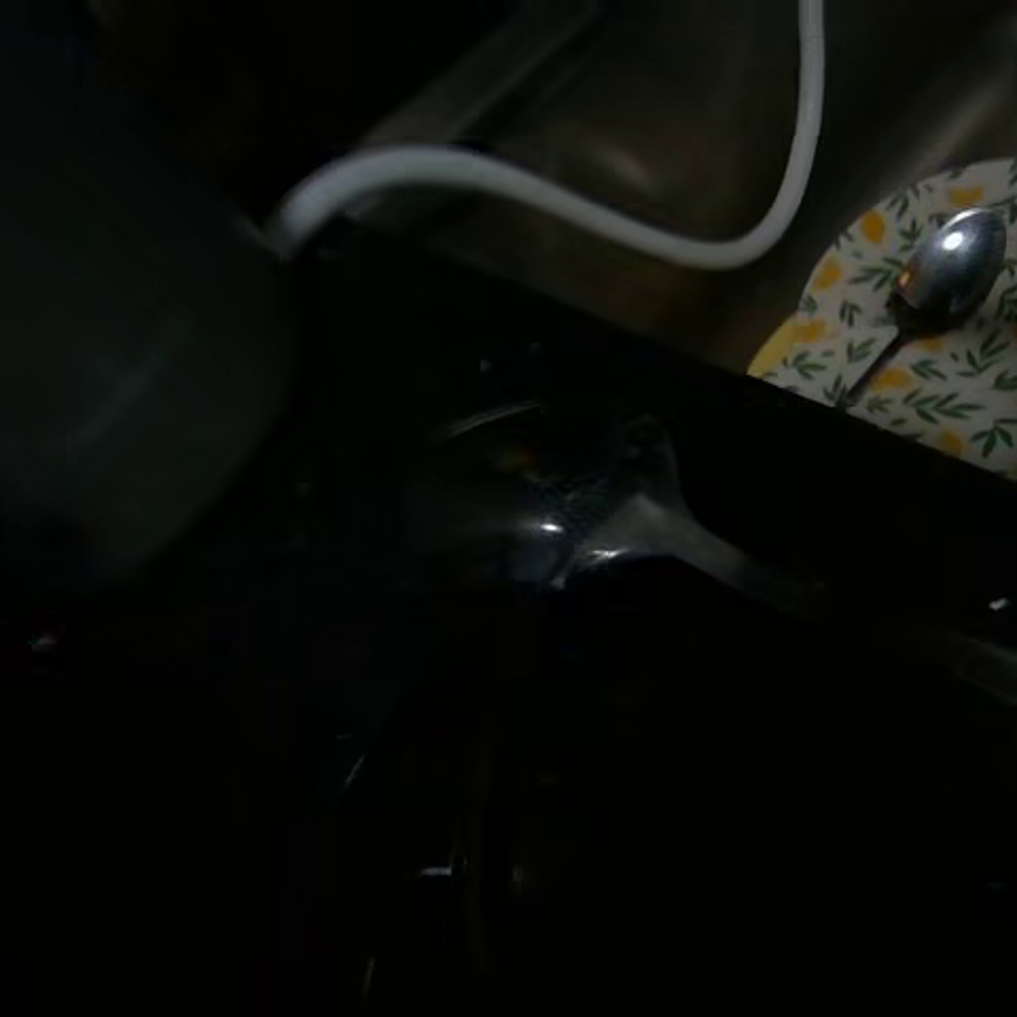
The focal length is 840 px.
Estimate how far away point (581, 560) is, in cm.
11.8
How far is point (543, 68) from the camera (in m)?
0.310
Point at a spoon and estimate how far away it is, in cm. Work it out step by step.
Pixel: (950, 276)
Endpoints: (893, 295), (951, 330)
Apparent size = sqrt((951 - 893)^2 + (330 - 295)^2) = 68 px
Actual size ≈ 3.0 cm
Distance from the camera = focal length * actual size / apparent size = 840 * 3.0 / 68 = 37.1 cm
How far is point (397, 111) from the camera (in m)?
0.288
